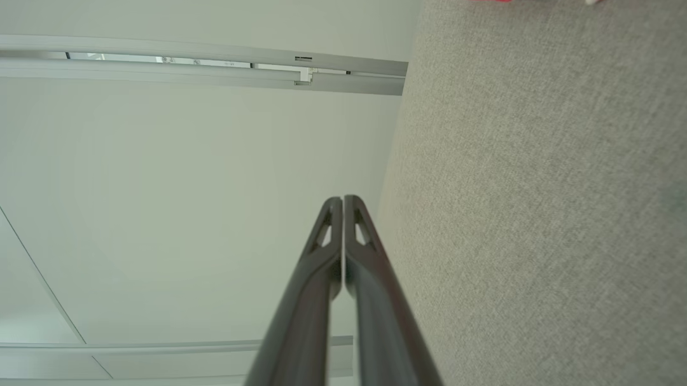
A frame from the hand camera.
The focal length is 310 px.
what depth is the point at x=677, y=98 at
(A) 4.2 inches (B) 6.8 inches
A
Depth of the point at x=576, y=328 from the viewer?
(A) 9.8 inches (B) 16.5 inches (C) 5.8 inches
C
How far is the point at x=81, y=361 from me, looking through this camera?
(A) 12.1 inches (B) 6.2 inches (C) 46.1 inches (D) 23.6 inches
C
